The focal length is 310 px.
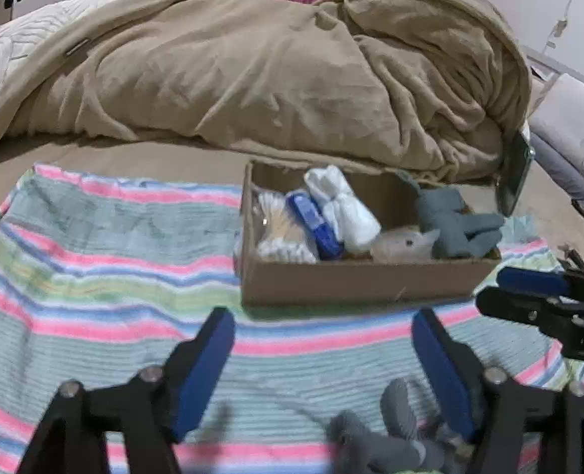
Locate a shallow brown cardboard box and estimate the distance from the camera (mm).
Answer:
(363,277), 239 mm

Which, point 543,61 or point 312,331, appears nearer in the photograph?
point 312,331

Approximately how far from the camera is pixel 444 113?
488mm

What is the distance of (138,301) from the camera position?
8.92 inches

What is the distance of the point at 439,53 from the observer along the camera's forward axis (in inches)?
17.57

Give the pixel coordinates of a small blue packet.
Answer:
[315, 224]

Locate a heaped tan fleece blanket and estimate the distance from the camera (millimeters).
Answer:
(272, 67), 414 millimeters

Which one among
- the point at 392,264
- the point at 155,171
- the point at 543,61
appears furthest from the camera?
the point at 543,61

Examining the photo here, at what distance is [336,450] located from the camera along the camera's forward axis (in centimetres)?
17.9

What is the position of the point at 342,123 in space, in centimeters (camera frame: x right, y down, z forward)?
(7.9, -18.2, 46.2)

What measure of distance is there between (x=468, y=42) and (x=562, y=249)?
1.690 feet

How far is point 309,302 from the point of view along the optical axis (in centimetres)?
26.6

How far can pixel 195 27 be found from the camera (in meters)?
0.427

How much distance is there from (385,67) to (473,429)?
1.824 feet

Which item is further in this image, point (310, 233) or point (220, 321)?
point (310, 233)

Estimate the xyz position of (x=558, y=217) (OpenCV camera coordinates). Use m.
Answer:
(0.766, -0.058, 0.641)

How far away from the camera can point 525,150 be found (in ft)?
1.549

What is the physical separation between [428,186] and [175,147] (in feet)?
1.213

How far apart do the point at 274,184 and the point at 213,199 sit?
69 mm

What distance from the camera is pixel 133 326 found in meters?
0.214

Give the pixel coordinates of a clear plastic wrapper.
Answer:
(402, 244)
